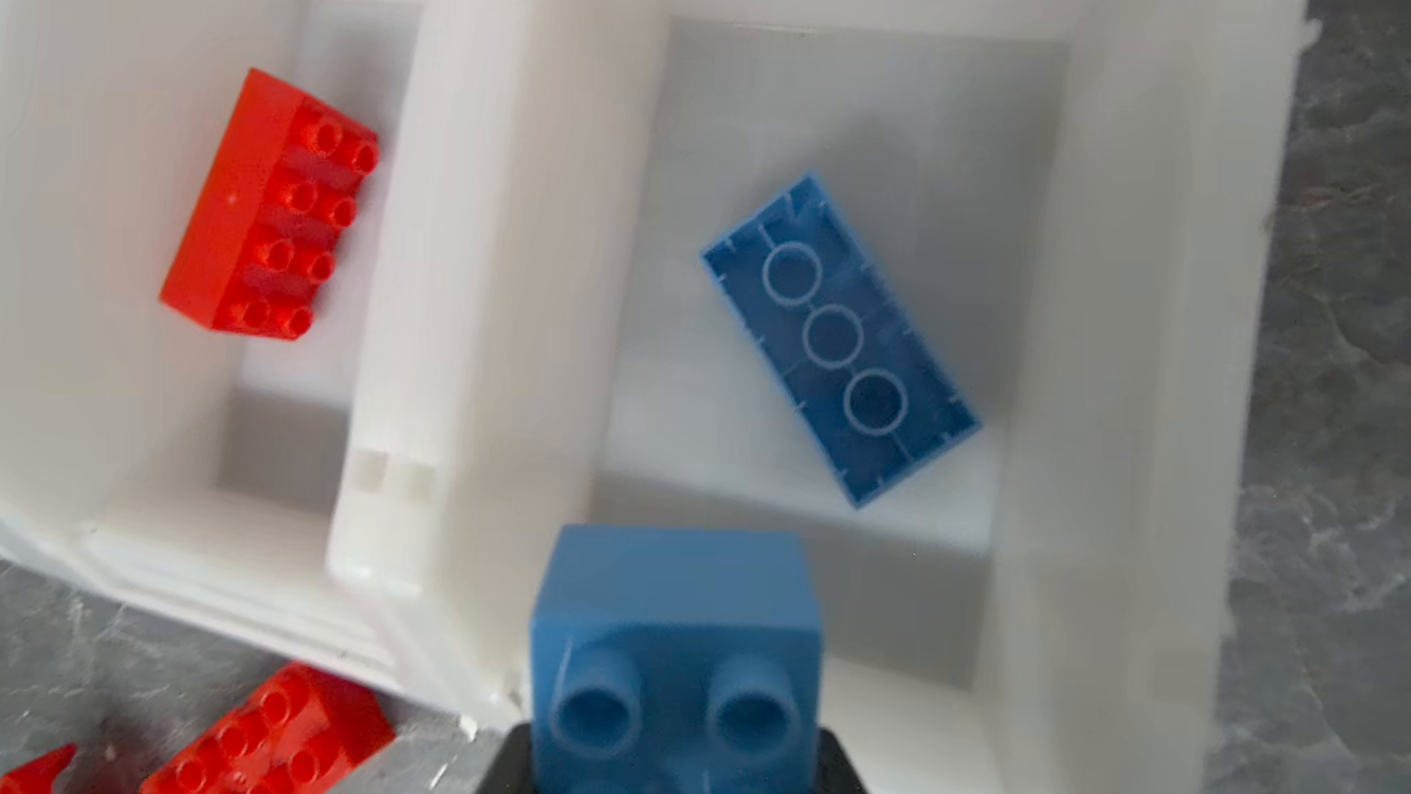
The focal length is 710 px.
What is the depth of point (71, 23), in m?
0.16
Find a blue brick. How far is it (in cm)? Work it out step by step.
Position in the image: (674, 598)
Opposite edges: (532, 756), (816, 756)
Span in the image = 816 - 532 = 284 px
Physical span ≈ 3.0 cm
Distance = focal length · physical span / span in the image = 710 · 3.0 / 284 = 7.5 cm
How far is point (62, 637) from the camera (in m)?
0.23
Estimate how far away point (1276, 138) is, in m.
0.09
